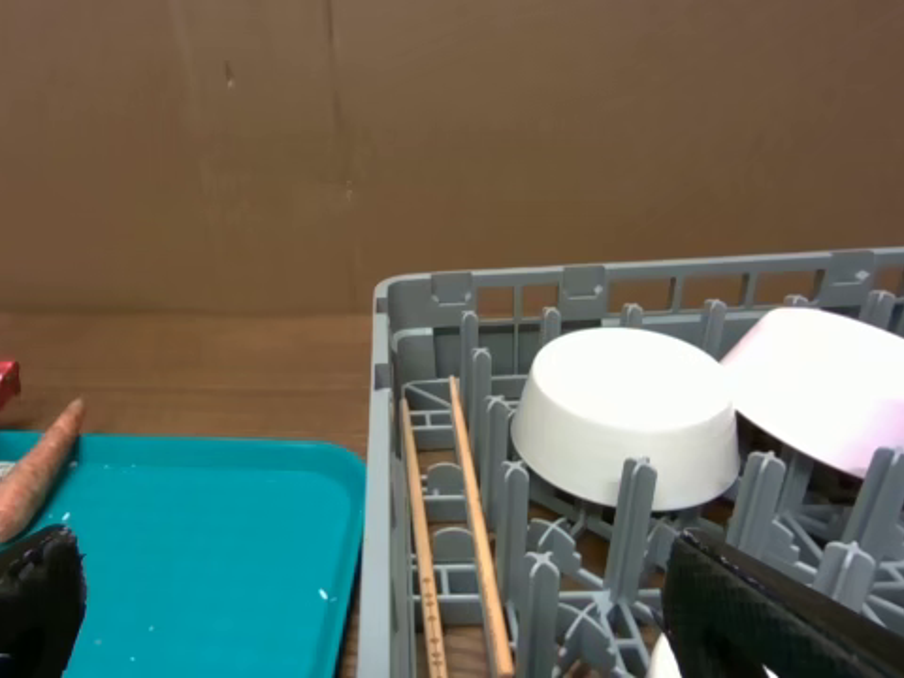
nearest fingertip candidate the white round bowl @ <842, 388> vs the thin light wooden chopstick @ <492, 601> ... thin light wooden chopstick
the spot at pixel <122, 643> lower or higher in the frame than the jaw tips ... lower
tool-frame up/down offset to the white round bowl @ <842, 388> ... 2.7 inches down
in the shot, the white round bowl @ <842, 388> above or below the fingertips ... above
